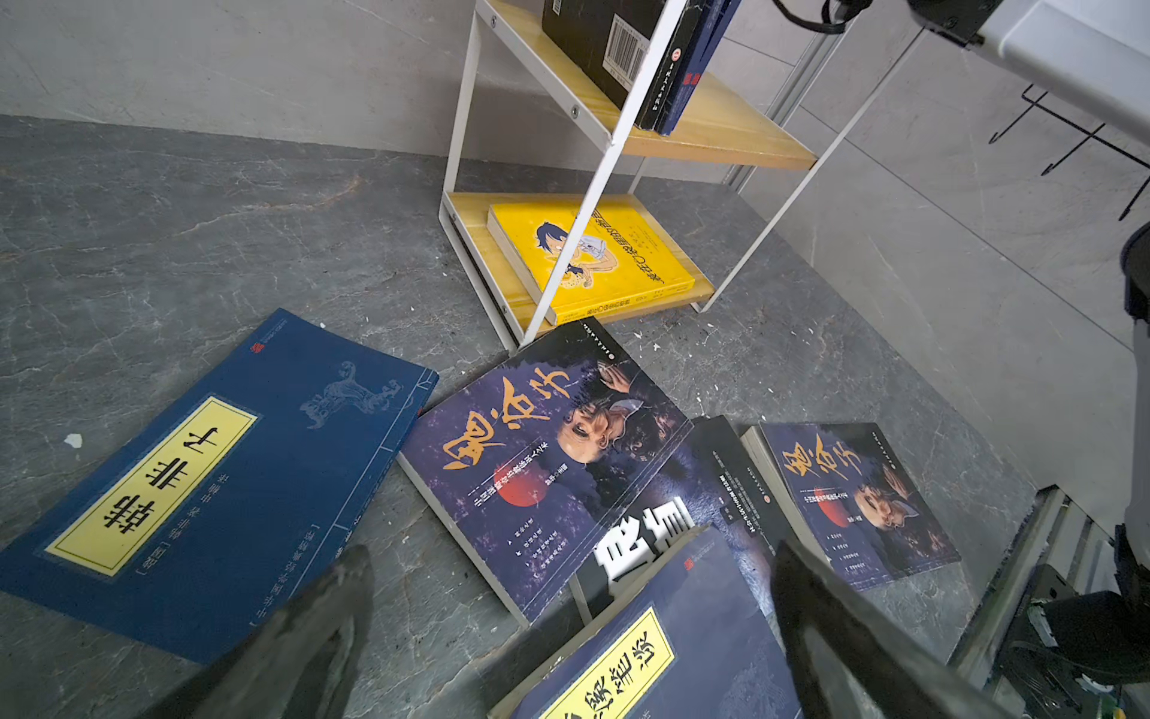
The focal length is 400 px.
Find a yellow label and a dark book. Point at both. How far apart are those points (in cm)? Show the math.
Yellow label: at (102, 540), depth ≈ 20.1 cm
Dark book: at (533, 455), depth ≈ 29.7 cm
Difference in the image plane ≈ 20.7 cm
Depth difference = 29.7 − 20.1 = 9.6 cm
Distance = √(difference in the image plane² + depth difference²) = √(20.7² + 9.6²) = 22.8 cm
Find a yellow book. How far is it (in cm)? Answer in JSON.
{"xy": [625, 271], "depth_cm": 44.4}
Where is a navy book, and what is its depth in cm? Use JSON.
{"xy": [221, 510], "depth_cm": 22.5}
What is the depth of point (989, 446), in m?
0.61
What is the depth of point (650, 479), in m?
0.31
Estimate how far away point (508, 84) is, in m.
0.55
